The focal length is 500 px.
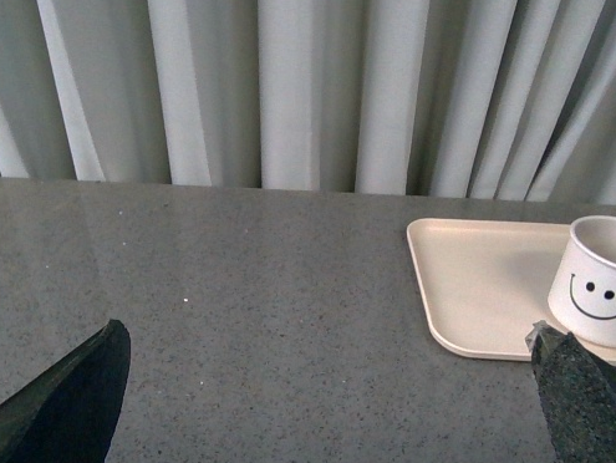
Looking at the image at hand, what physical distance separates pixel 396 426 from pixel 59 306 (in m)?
0.329

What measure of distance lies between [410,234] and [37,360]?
0.413 m

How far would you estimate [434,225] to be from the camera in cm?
62.0

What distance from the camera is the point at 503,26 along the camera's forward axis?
1.832ft

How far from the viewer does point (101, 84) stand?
0.634 meters

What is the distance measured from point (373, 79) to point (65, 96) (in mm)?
395

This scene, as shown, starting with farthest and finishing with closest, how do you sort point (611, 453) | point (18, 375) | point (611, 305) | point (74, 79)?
point (74, 79)
point (611, 305)
point (18, 375)
point (611, 453)

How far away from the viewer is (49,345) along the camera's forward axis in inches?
16.57

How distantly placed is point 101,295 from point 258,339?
6.73 inches

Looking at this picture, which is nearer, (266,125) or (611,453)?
(611,453)

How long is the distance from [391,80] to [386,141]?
0.265 ft

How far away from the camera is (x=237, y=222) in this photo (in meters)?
0.625

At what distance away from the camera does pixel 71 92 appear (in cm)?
61.9

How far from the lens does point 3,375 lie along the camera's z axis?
389 millimetres

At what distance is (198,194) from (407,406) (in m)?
0.427

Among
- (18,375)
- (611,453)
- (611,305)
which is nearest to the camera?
(611,453)

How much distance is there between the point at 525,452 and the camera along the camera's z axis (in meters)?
0.354

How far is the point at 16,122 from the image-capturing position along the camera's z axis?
26.35 inches

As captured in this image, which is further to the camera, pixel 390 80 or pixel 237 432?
pixel 390 80

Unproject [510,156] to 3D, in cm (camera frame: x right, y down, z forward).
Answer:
(26.6, -9.9, 66.6)

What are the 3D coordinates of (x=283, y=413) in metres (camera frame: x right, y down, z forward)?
(-0.019, 0.137, 0.371)

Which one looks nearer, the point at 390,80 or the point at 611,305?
the point at 611,305

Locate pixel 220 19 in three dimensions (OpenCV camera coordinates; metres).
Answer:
(-0.107, -0.260, 0.603)
